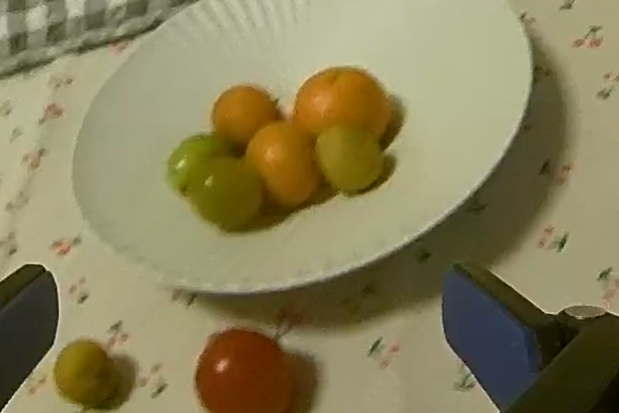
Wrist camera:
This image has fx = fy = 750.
How wide do my fingers need to spread to hold the green fruit at (347, 152)? (in centimeters)
Roughly 2.7 cm
When you look at this picture and think about how far things are from the camera, which would you say is nearer, the white plate at (425, 25) or the red tomato at (241, 372)?
The red tomato
Find the depth of the green fruit at (347, 152). (in centimeters)
Roughly 29.7 cm
